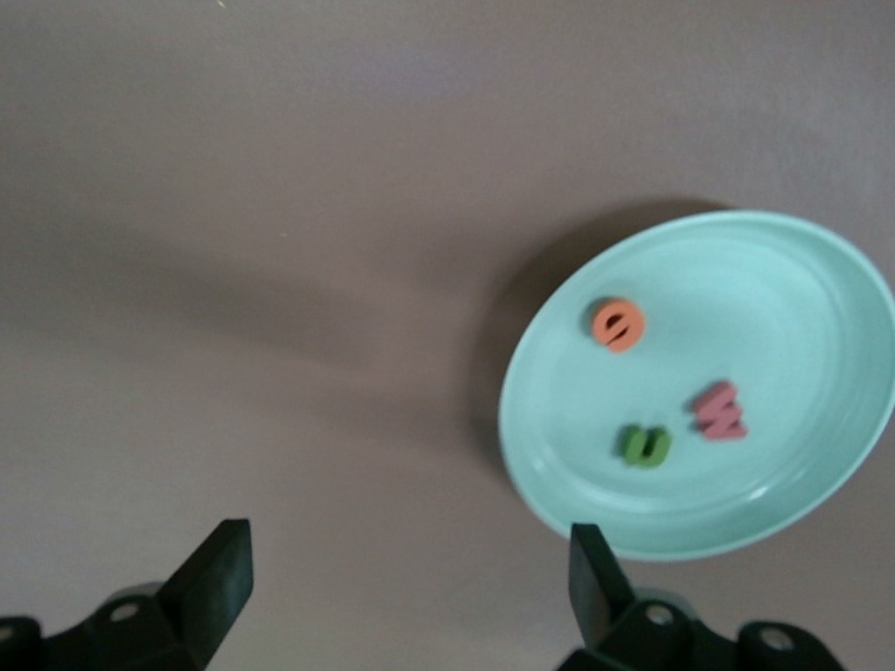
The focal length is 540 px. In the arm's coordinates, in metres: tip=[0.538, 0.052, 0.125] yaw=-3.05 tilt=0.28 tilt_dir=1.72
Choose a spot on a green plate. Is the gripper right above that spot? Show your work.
Green plate: pixel (783, 505)
Where the gripper would land: (422, 357)
Offset right in the picture ≈ 0.199 m
Offset up in the picture ≈ -0.087 m
Picture right, in the arm's axes = (cos(yaw), sin(yaw)) = (cos(-3.05), sin(-3.05)) = (-0.996, -0.091)
Picture up, in the arm's axes = (-sin(yaw), cos(yaw)) = (0.091, -0.996)
Move = offset right × picture right + offset up × picture up = 0.199 × (-0.996, -0.091) + (-0.087) × (0.091, -0.996) = (-0.206, 0.069) m
Goal = tip + move = (0.538, 0.052) + (-0.206, 0.069) = (0.332, 0.121) m
Length of the move = √((-0.206)² + 0.069²) = 0.217 m
Lined up (within 0.02 m)? 0.217 ≥ 0.02, so no
